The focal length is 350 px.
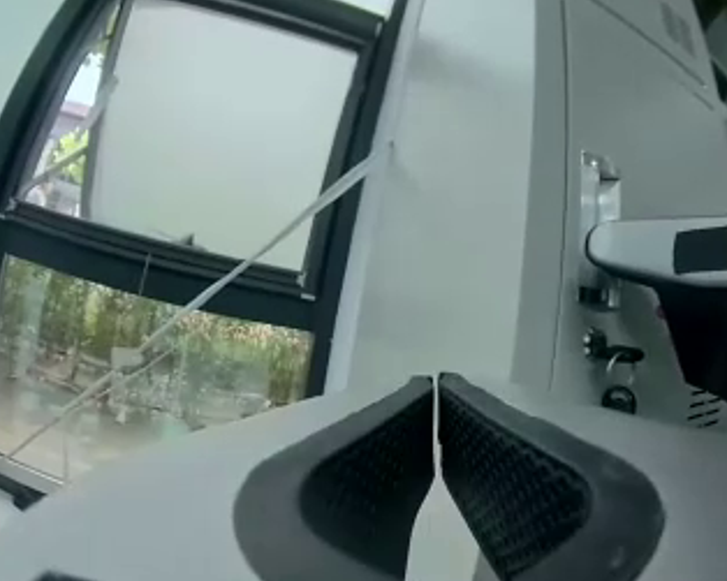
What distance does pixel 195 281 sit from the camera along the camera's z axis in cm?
80.2

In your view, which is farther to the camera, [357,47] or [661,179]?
[357,47]

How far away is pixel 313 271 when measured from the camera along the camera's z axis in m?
0.851

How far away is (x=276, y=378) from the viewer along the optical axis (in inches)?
34.71

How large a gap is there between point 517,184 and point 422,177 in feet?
0.673

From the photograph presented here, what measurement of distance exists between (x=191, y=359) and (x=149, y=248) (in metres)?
0.277

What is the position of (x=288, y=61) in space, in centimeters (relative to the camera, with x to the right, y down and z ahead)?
(-24.6, -65.6, 88.8)

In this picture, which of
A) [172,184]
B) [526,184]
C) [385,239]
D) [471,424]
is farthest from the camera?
[172,184]

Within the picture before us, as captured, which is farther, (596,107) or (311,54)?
(311,54)

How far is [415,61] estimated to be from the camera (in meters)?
0.542

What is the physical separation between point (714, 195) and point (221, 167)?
993 millimetres

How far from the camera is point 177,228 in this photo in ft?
2.778

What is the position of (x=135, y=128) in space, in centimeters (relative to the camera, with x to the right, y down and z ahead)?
(-64.3, -40.5, 83.1)

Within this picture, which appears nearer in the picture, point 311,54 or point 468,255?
point 468,255

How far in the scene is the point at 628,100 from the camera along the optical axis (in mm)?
206

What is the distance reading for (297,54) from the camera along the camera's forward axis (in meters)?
0.891

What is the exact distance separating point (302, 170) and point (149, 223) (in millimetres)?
418

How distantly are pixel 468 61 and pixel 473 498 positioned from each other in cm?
36.6

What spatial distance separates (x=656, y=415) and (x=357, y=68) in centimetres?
104.5

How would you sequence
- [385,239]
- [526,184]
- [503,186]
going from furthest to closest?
[385,239] → [503,186] → [526,184]

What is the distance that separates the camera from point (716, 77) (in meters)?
0.367

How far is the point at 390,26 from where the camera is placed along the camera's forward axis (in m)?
0.846

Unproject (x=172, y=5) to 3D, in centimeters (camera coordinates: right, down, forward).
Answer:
(-63.4, -82.0, 80.6)
